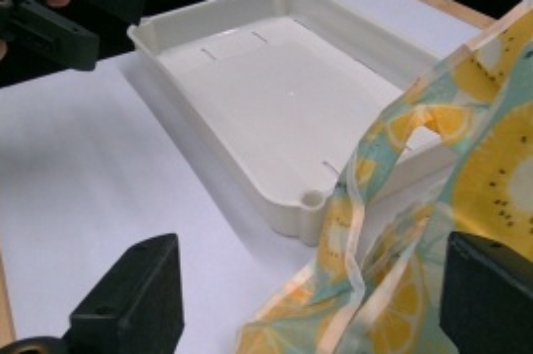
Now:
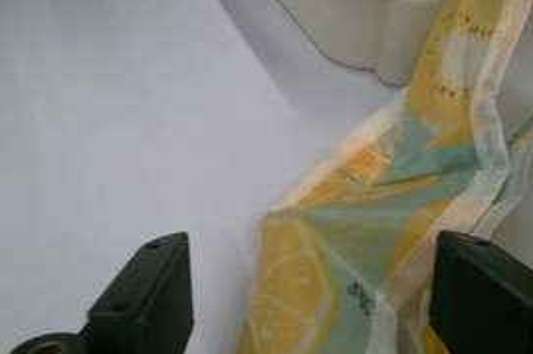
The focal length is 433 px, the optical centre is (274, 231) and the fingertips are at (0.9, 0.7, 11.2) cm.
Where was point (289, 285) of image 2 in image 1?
out of view
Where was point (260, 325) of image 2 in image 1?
out of view
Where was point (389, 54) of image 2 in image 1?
[305, 231]
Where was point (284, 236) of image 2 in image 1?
[258, 335]
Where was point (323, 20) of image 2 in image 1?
[269, 213]
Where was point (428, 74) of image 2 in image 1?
[324, 246]
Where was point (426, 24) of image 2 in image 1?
[320, 220]
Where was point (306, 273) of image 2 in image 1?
[268, 353]
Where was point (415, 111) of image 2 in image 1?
[322, 266]
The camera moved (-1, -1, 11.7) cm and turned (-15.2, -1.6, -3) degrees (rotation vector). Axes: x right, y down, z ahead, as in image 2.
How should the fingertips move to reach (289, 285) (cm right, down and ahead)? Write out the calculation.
Same point in image 1: out of view, so can't triangulate
Depth: about 11.2 cm
Right of the camera = (x - centre x) * depth / focal length = (289 - 274) * 11.2 / 433 = 0.4 cm
Down from the camera = (y - centre y) * depth / focal length = (285 - 231) * 11.2 / 433 = 1.4 cm
From the fingertips = (right, down, depth) - fingertips = (0.4, 1.4, 11.2) - (0.9, 0.7, 11.2) = (-0.5, 0.7, 0.0) cm
Between the fingers? yes
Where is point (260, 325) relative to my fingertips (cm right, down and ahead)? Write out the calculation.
Same point in image 1: out of view, so can't triangulate
Depth: about 11.9 cm
Right of the camera = (x - centre x) * depth / focal length = (260 - 274) * 11.9 / 433 = -0.4 cm
Down from the camera = (y - centre y) * depth / focal length = (325 - 231) * 11.9 / 433 = 2.6 cm
From the fingertips = (right, down, depth) - fingertips = (-0.4, 2.6, 11.9) - (0.9, 0.7, 11.2) = (-1.3, 1.9, 0.7) cm
Between the fingers? no
